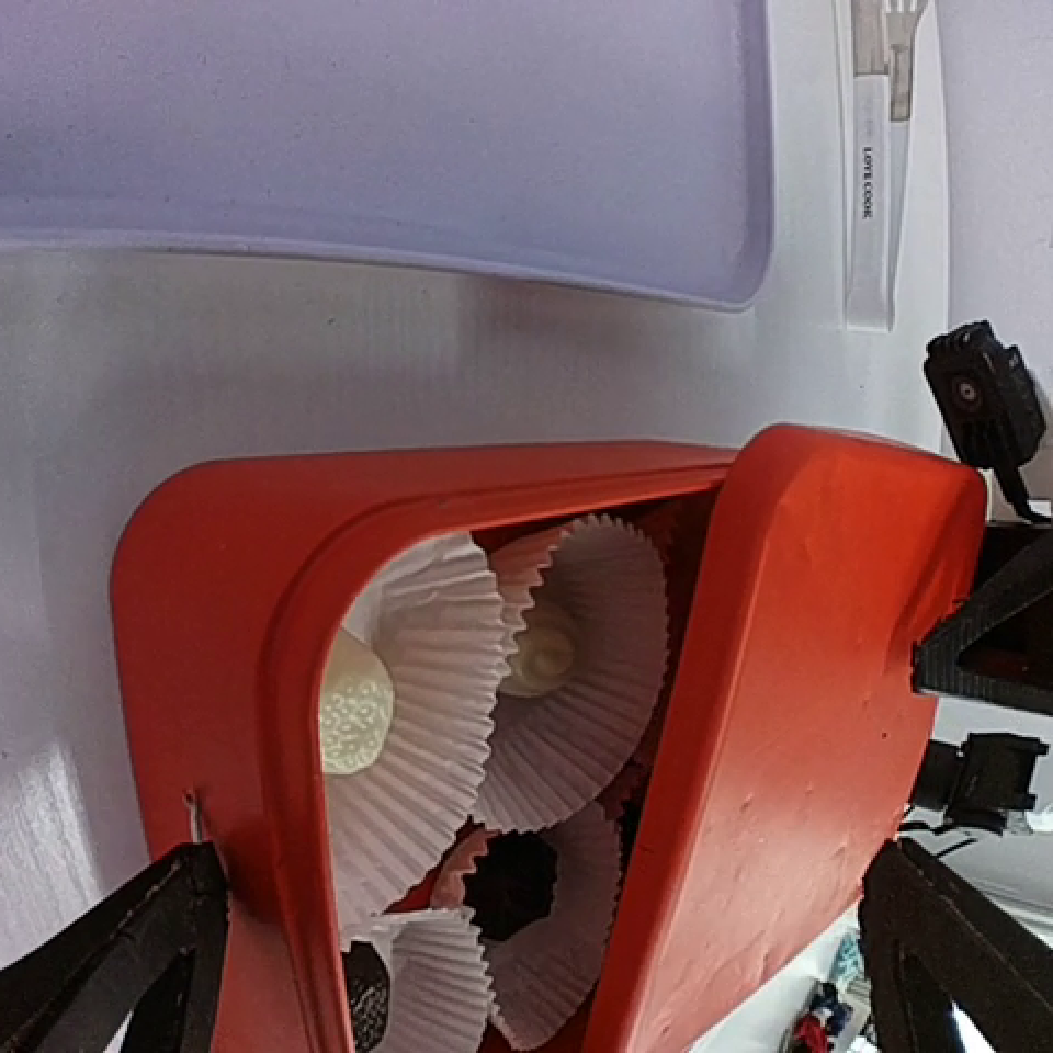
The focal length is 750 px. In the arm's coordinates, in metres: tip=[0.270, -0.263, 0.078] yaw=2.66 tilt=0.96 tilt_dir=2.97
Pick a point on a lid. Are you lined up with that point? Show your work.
Lid: at (841, 536)
Spot straight below the gripper: (359, 806)
Gap right in the image ≈ 0.098 m
Gap up in the image ≈ 0.035 m
Image right, in the arm's axes = (cos(yaw), sin(yaw)) = (cos(2.66), sin(2.66)) = (-0.886, 0.463)
Image up, in the arm's axes = (-sin(yaw), cos(yaw)) = (-0.463, -0.886)
Move = gap right · image right + gap up · image up = 0.098 · (-0.886, 0.463) + 0.035 · (-0.463, -0.886) = (-0.103, 0.014) m
Target = tip + move = (0.270, -0.263) + (-0.103, 0.014) = (0.167, -0.249) m
Length of the move = √((-0.103)² + 0.014²) = 0.104 m
Lined up (within 0.02 m)? 0.104 ≥ 0.02, so no
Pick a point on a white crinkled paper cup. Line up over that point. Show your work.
White crinkled paper cup: at (558, 744)
Spot straight below the gripper: (359, 806)
Gap right in the image ≈ 0.067 m
Gap up in the image ≈ -0.018 m, ignoring height (the point only appears above the landing spot because of the viewpoint)
Image right, in the arm's axes = (cos(yaw), sin(yaw)) = (cos(2.66), sin(2.66)) = (-0.886, 0.463)
Image up, in the arm's axes = (-sin(yaw), cos(yaw)) = (-0.463, -0.886)
Move = gap right · image right + gap up · image up = 0.067 · (-0.886, 0.463) + (-0.018) · (-0.463, -0.886) = (-0.051, 0.047) m
Target = tip + move = (0.270, -0.263) + (-0.051, 0.047) = (0.219, -0.216) m
Length of the move = √((-0.051)² + 0.047²) = 0.069 m
Lined up to begin with (within 0.02 m)? 0.069 ≥ 0.02, so no
